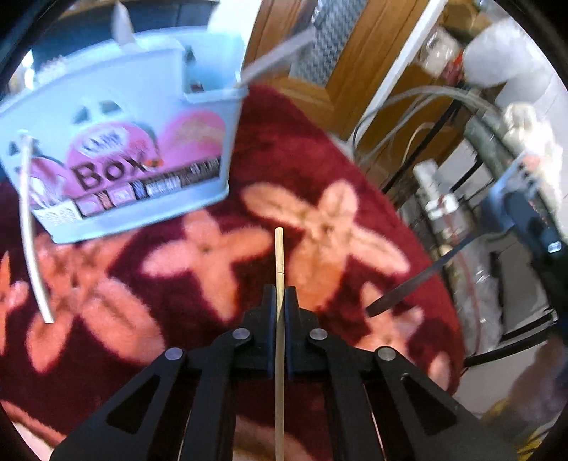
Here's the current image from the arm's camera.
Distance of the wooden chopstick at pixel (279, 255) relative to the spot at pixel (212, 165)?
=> The distance separating the spot at pixel (212, 165) and the wooden chopstick at pixel (279, 255) is roughly 8.9cm.
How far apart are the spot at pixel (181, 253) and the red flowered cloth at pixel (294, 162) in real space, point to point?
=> The estimated distance from the red flowered cloth at pixel (294, 162) to the spot at pixel (181, 253) is 17.3cm.
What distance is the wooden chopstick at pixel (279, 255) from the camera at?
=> Relative to the camera, the wooden chopstick at pixel (279, 255) sits at a depth of 13.8cm.
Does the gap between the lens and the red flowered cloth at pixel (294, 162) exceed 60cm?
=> no
